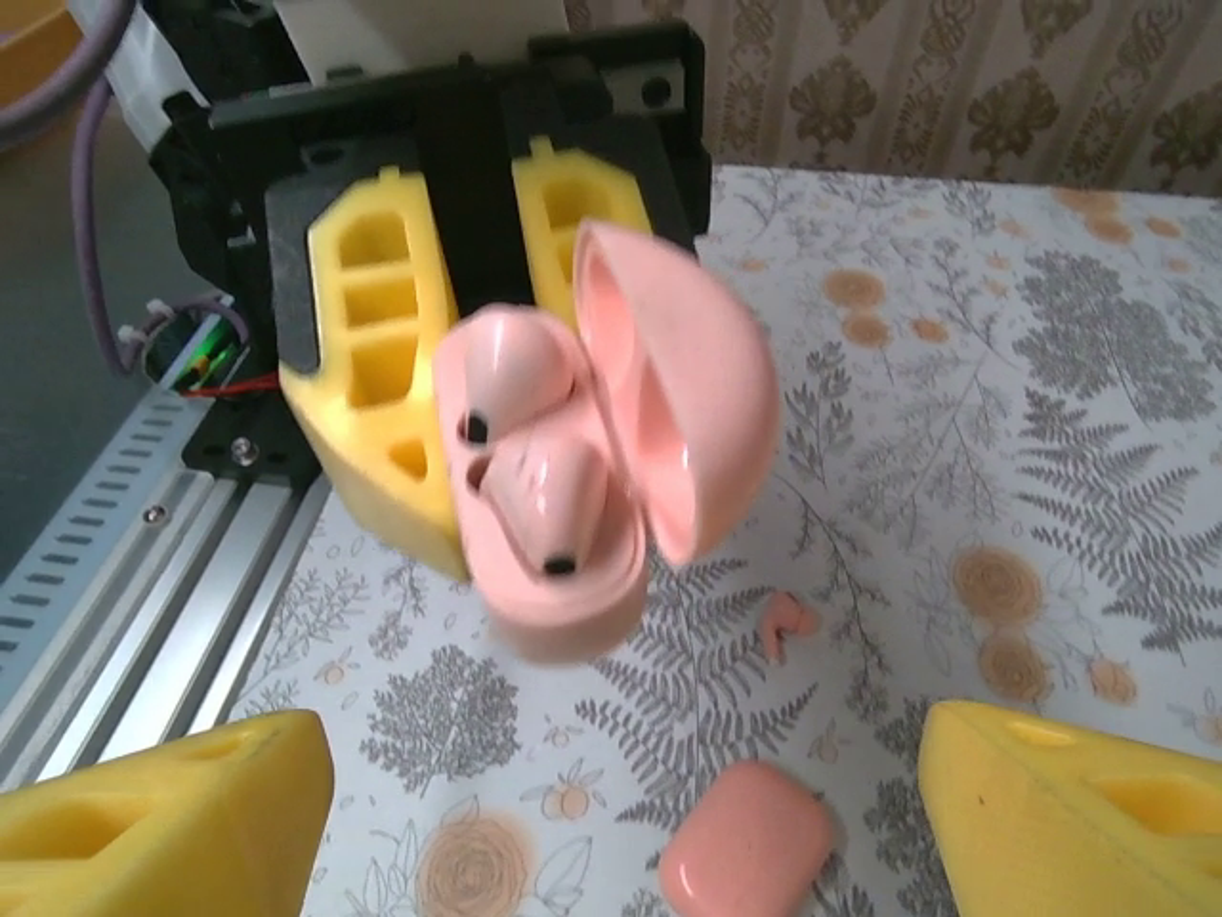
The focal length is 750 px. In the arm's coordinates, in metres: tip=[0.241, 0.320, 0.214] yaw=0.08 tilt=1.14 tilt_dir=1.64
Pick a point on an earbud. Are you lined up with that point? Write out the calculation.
Earbud: at (545, 488)
Spot straight below the gripper: below the image
Offset right in the image: about -0.010 m
Offset up in the image: about 0.016 m
Image right, in the arm's axes = (cos(yaw), sin(yaw)) = (cos(0.08), sin(0.08)) = (0.997, 0.080)
Image up, in the arm's axes = (-sin(yaw), cos(yaw)) = (-0.080, 0.997)
Move = offset right * image right + offset up * image up = -0.010 * (0.997, 0.080) + 0.016 * (-0.080, 0.997) = (-0.011, 0.015) m
Target = tip + move = (0.241, 0.320) + (-0.011, 0.015) = (0.230, 0.335) m
Length of the move = sqrt((-0.011)^2 + 0.015^2) = 0.019 m
Lined up (within 0.02 m)? 0.019 < 0.02, so yes
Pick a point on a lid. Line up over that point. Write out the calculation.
Lid: at (680, 358)
Spot straight below the gripper: below the image
Offset right in the image: about 0.005 m
Offset up in the image: about 0.025 m
Image right, in the arm's axes = (cos(yaw), sin(yaw)) = (cos(0.08), sin(0.08)) = (0.997, 0.080)
Image up, in the arm's axes = (-sin(yaw), cos(yaw)) = (-0.080, 0.997)
Move = offset right * image right + offset up * image up = 0.005 * (0.997, 0.080) + 0.025 * (-0.080, 0.997) = (0.003, 0.025) m
Target = tip + move = (0.241, 0.320) + (0.003, 0.025) = (0.244, 0.345) m
Length of the move = sqrt(0.003^2 + 0.025^2) = 0.025 m
Already lined up (within 0.02 m)? 0.025 >= 0.02, so no
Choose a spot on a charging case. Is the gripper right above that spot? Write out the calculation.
Charging case: at (676, 396)
Spot straight below the gripper: below the image
Offset right in the image: about 0.004 m
Offset up in the image: about 0.021 m
Image right, in the arm's axes = (cos(yaw), sin(yaw)) = (cos(0.08), sin(0.08)) = (0.997, 0.080)
Image up, in the arm's axes = (-sin(yaw), cos(yaw)) = (-0.080, 0.997)
Move = offset right * image right + offset up * image up = 0.004 * (0.997, 0.080) + 0.021 * (-0.080, 0.997) = (0.002, 0.021) m
Target = tip + move = (0.241, 0.320) + (0.002, 0.021) = (0.243, 0.341) m
Length of the move = sqrt(0.002^2 + 0.021^2) = 0.021 m
Lined up (within 0.02 m)? 0.021 >= 0.02, so no
